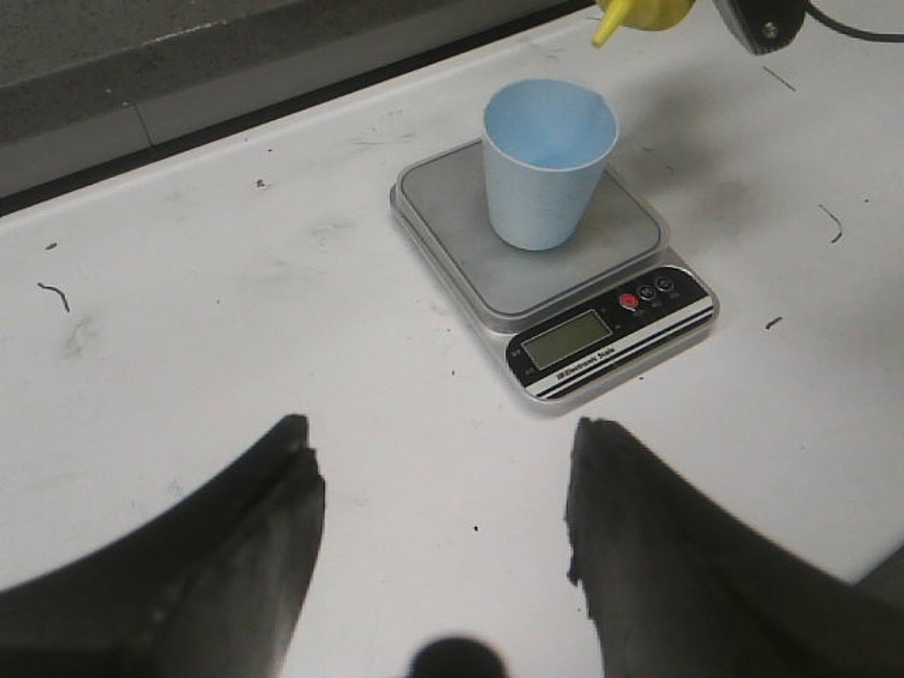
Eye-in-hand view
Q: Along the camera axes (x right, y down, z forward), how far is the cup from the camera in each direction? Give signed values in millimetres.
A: (60, -107, 420)
